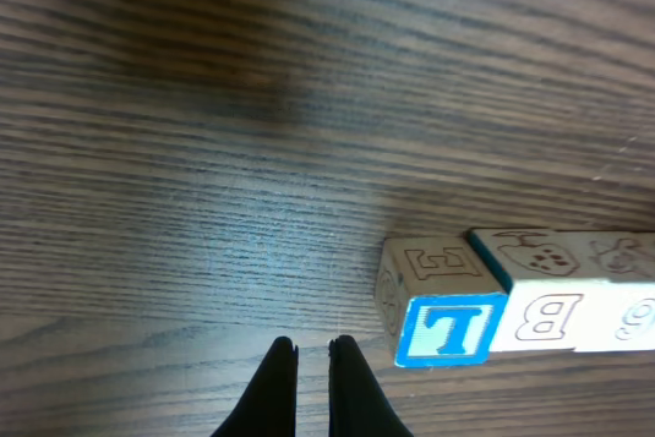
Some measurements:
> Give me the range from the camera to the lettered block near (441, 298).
The camera is 11.2 centimeters from the lettered block near (441, 298).
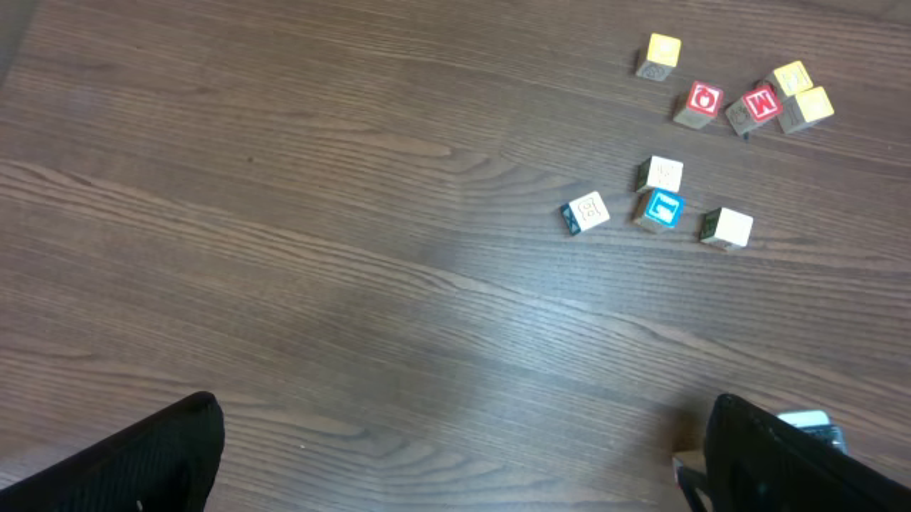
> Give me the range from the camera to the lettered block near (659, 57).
The camera is 45.0 centimeters from the lettered block near (659, 57).
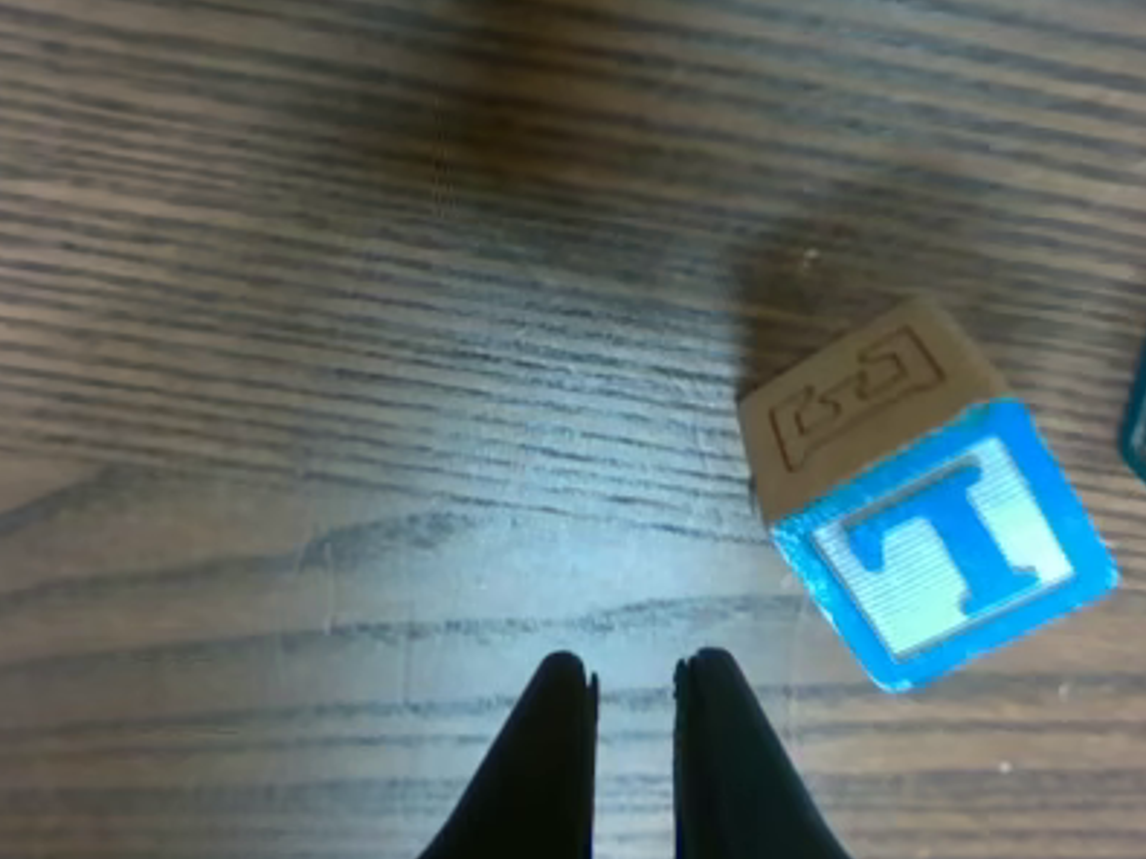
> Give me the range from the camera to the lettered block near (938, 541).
The camera is 10.3 centimeters from the lettered block near (938, 541).
